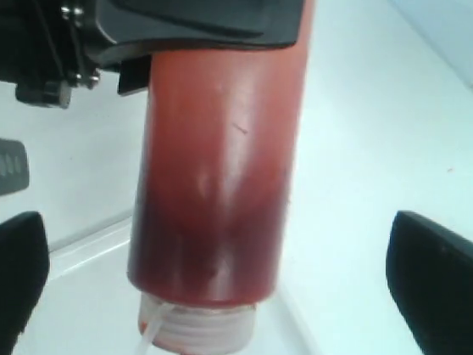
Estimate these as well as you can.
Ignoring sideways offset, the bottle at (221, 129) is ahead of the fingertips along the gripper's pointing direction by 0.8 cm.
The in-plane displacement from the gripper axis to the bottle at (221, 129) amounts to 0.2 cm to the right and 3.7 cm up.
